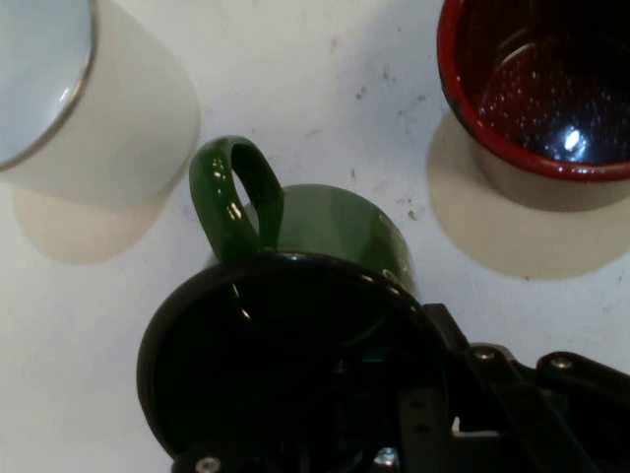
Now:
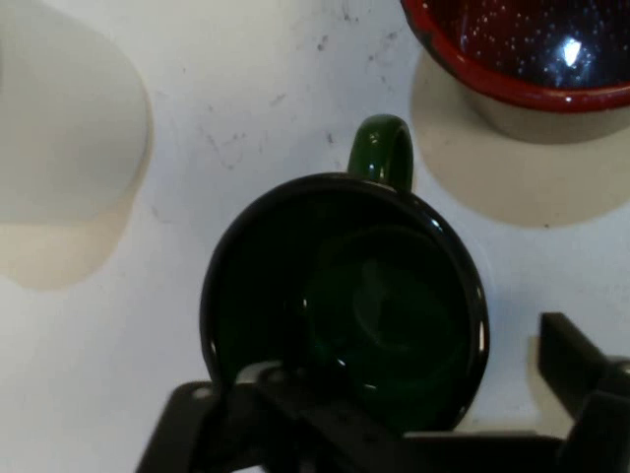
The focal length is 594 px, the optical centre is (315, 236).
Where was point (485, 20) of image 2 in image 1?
[502, 98]
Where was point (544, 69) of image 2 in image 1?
[545, 147]
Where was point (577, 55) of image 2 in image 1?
[575, 141]
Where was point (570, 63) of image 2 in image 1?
[568, 146]
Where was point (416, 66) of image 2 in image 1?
[438, 126]
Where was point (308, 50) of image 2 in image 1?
[347, 97]
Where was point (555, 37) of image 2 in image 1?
[559, 123]
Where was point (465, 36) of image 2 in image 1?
[482, 109]
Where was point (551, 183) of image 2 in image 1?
[537, 243]
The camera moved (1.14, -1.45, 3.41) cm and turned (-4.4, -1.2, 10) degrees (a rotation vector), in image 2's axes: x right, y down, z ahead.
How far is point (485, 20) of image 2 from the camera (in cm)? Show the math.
Match in image 1: (502, 98)
Lens distortion: small
Corrected for the turn = (502, 98) rotated by (4.4, 1.2, -10) degrees = (489, 15)
Shift in y = 15 - 20 = -5 px, too small to triangulate
Depth ≈ 23.8 cm
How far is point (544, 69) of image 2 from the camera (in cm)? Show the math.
Match in image 1: (545, 147)
Lens distortion: small
Corrected for the turn = (545, 147) rotated by (4.4, 1.2, -10) degrees = (540, 58)
Shift in y = 58 - 69 = -11 px
Pixels from centre = 58 - 236 = -178 px
Depth = (focal length · move down - pixels from centre · move ahead) / shift = (594 · (-1.45) - (-178) · 3.41) / (-11) = (-861.3 - (-606.98)) / (-11) = -254.32 / (-11) = 23.1 cm
